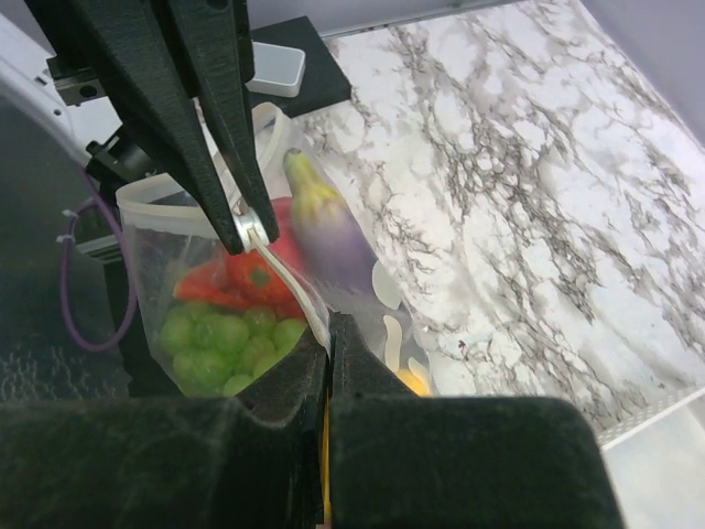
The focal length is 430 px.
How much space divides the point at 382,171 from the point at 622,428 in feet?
1.349

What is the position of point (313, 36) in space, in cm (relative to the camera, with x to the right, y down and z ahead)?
(-6.5, -35.0, 65.0)

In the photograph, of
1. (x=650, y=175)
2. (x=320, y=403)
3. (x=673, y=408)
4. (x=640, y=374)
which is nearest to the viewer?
(x=320, y=403)

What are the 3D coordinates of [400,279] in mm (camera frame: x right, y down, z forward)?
(55, 14, 536)

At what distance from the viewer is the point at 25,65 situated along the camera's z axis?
363mm

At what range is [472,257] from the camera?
0.556m

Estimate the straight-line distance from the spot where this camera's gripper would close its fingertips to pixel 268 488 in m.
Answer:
0.098

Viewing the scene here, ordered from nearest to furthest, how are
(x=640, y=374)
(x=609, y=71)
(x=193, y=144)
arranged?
(x=193, y=144), (x=640, y=374), (x=609, y=71)

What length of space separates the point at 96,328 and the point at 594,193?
668 millimetres

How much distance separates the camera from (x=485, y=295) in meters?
0.536

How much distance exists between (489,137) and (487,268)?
212 mm

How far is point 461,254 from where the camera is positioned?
556mm

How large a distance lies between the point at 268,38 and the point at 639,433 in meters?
0.716

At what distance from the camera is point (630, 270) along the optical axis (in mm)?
567

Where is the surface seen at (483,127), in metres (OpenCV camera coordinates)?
(0.189, -0.209, 0.640)

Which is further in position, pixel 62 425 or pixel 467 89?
pixel 467 89

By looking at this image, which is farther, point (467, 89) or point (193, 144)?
point (467, 89)

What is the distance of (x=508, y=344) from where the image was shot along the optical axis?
20.25 inches

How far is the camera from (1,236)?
0.513 metres

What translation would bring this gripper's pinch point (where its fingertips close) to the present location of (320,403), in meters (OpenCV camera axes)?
(-0.001, 0.005, -0.072)

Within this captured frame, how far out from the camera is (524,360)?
508 millimetres

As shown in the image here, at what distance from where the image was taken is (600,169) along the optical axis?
2.064 feet

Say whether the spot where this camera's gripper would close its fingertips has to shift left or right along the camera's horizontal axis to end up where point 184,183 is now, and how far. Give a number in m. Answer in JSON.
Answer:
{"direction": "left", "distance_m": 0.057}

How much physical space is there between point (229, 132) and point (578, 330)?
51.3cm

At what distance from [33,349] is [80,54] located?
0.430 m

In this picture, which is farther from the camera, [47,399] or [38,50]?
[47,399]

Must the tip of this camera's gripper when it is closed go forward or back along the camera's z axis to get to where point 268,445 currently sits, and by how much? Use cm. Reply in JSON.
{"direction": "back", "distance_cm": 10.5}
